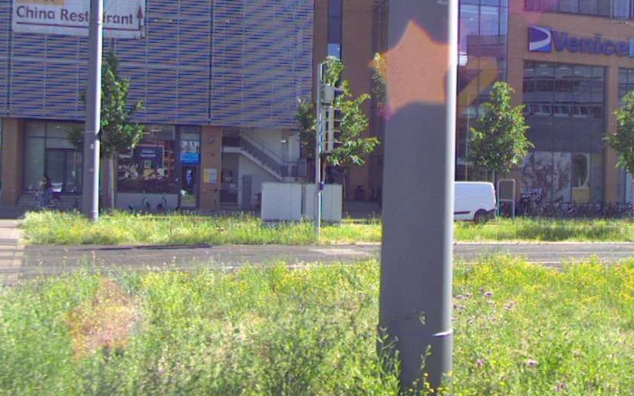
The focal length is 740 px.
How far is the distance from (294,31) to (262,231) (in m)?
29.1

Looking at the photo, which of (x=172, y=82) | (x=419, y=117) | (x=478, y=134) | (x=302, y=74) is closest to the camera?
(x=419, y=117)

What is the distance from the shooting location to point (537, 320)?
789 cm

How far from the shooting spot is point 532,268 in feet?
38.4

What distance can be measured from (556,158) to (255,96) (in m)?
23.7

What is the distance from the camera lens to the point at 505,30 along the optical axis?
168 ft

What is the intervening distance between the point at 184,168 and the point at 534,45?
26500 millimetres

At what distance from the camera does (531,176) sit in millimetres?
52265

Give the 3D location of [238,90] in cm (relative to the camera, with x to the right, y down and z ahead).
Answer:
(-448, -586, 4122)

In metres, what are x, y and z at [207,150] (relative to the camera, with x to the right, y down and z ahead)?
(-6.22, -2.61, 41.61)

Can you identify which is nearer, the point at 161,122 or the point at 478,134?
the point at 478,134

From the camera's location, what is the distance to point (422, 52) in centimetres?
440

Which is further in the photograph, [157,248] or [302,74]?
[302,74]

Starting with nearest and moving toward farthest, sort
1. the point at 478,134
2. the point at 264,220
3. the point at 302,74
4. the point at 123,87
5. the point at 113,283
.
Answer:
the point at 113,283
the point at 264,220
the point at 123,87
the point at 478,134
the point at 302,74

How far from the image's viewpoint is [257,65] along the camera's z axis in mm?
41476

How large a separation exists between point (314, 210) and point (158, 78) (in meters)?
24.0

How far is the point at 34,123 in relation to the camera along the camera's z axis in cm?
4161

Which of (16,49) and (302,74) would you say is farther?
(302,74)

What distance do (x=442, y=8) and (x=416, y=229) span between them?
1.29m

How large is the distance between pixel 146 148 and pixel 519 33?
27.2 meters

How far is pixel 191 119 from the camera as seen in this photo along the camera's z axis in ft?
136

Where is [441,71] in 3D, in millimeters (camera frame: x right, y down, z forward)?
(751, -739, 4448)

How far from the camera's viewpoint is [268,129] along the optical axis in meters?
43.9
